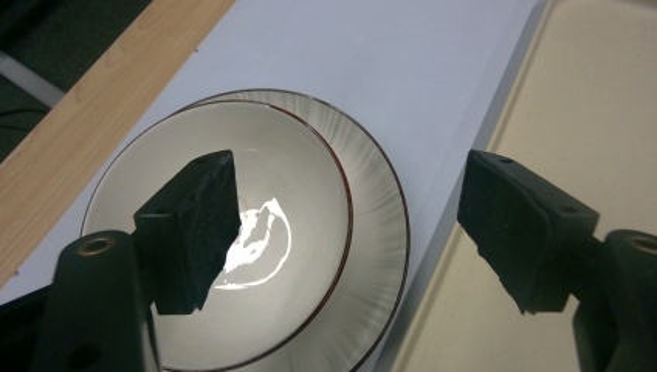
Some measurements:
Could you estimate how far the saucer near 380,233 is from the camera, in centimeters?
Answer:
19.0
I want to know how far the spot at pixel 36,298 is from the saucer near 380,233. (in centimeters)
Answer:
15.2
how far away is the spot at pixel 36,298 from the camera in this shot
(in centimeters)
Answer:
6.3
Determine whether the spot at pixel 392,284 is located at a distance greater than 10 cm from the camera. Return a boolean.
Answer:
True
